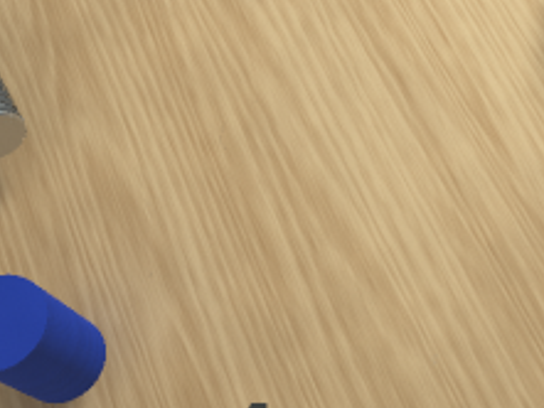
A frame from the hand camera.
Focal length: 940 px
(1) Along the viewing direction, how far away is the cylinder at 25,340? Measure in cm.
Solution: approximately 23.5 cm
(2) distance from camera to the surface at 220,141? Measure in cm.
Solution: approximately 28.5 cm
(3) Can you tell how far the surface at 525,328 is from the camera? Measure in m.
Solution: approximately 0.237 m
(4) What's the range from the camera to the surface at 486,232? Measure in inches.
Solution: approximately 9.9 in
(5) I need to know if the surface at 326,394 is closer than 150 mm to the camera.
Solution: no
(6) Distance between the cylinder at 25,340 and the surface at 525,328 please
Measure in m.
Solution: approximately 0.124 m
